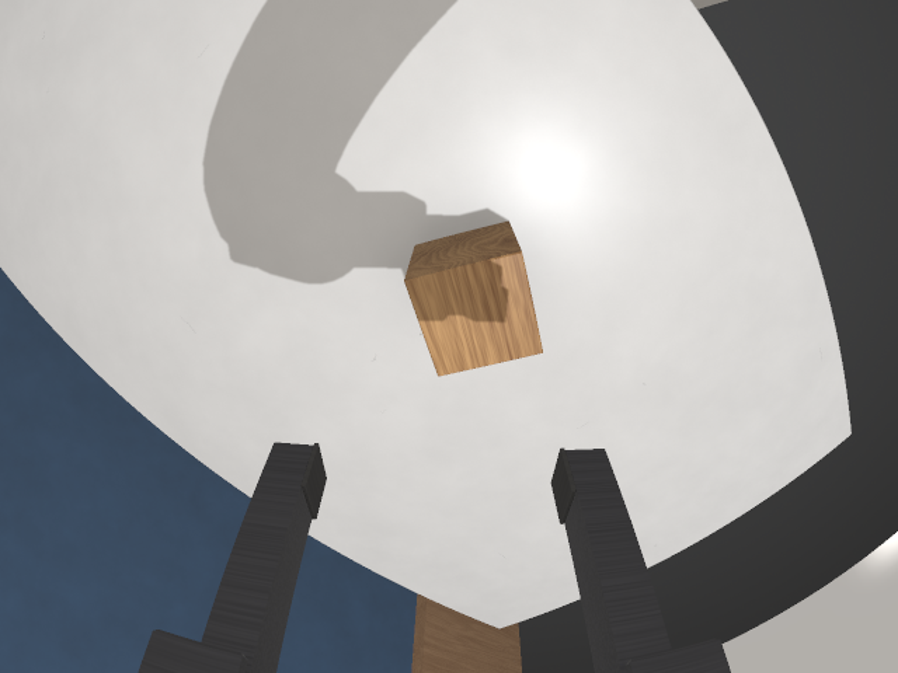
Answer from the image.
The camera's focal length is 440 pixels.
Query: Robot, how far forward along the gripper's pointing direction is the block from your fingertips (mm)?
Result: 97 millimetres
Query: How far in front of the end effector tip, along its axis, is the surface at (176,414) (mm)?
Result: 161 millimetres
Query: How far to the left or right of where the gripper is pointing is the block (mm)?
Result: 16 millimetres right
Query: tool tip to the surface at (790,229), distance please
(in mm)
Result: 295 millimetres
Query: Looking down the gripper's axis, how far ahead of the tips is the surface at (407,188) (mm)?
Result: 157 millimetres
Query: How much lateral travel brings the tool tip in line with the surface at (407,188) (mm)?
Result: 20 millimetres left
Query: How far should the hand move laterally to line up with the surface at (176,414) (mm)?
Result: 242 millimetres left
